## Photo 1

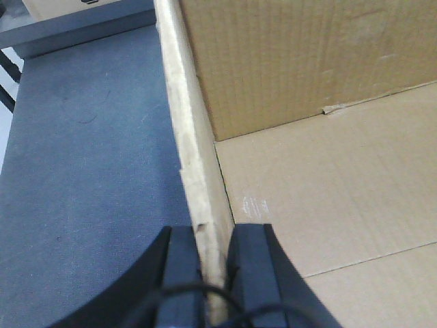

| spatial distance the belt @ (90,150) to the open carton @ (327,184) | 47 cm. |
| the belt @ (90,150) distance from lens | 63 cm. |
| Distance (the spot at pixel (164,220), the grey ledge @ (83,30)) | 55 cm. |
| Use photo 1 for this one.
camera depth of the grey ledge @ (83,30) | 80 cm. |
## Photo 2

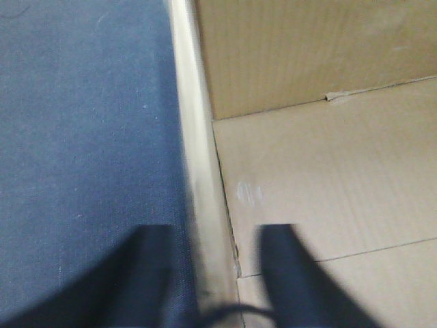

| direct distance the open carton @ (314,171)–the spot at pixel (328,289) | 23 cm. |
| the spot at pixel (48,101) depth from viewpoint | 39 cm. |
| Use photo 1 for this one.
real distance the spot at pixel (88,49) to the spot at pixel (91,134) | 27 cm. |
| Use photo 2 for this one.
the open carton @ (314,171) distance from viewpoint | 30 cm. |
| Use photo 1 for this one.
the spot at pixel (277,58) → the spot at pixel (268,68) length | 1 cm. |
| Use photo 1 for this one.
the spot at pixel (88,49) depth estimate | 81 cm. |
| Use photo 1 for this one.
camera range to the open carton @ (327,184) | 31 cm. |
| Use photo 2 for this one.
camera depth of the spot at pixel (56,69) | 41 cm. |
